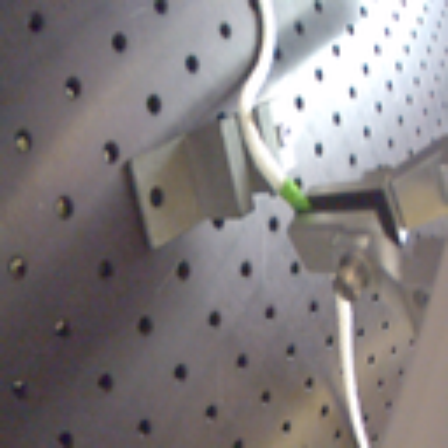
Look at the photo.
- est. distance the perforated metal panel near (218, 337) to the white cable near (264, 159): 6.8 cm
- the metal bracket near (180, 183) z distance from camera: 15.4 cm
